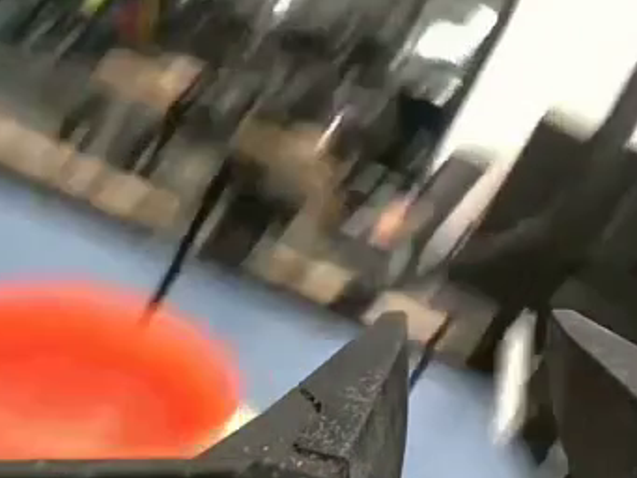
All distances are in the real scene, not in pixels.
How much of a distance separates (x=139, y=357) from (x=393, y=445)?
10.24 inches

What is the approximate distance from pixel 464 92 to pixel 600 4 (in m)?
0.813

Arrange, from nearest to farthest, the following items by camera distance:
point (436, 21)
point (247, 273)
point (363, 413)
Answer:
1. point (363, 413)
2. point (247, 273)
3. point (436, 21)

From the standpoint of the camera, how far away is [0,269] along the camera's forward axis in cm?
54.0

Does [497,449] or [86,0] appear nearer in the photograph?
[497,449]

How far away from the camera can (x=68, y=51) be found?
3.224 metres

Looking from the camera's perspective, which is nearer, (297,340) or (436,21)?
(297,340)

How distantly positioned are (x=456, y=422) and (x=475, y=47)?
269.5 cm

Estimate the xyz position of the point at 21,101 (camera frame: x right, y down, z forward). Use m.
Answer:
(-1.437, -0.678, 3.253)

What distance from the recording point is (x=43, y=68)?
10.630 feet

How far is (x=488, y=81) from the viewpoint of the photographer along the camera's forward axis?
294.3 cm

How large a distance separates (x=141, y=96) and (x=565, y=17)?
6.827 ft

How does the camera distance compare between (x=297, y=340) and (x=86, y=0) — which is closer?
(x=297, y=340)

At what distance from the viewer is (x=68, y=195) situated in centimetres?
77.1

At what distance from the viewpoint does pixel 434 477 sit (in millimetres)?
540

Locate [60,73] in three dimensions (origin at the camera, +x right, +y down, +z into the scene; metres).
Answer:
(-1.250, -0.819, 3.233)

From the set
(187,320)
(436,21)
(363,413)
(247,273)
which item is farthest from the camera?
(436,21)

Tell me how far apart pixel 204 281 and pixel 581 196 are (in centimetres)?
50.8

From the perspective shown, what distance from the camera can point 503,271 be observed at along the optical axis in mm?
842

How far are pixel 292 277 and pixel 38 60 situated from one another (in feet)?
9.472

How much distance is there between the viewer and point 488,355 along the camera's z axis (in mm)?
860

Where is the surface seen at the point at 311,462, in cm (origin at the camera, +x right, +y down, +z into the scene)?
(0.0, 2.1, 5.8)

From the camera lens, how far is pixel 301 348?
67.4 cm
